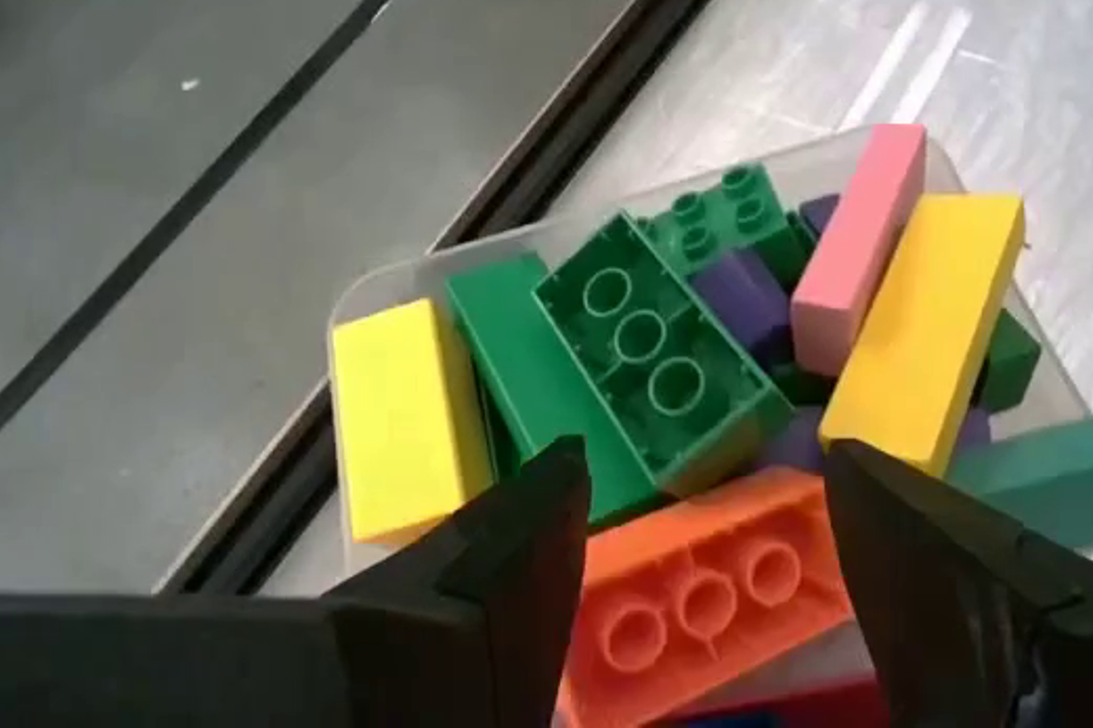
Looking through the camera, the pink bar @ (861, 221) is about 167 mm away.
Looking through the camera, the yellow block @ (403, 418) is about 174 mm away.
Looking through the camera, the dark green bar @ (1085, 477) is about 133 mm away.
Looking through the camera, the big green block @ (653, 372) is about 154 mm away.
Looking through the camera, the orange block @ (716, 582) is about 134 mm away.
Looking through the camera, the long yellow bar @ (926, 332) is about 150 mm away.
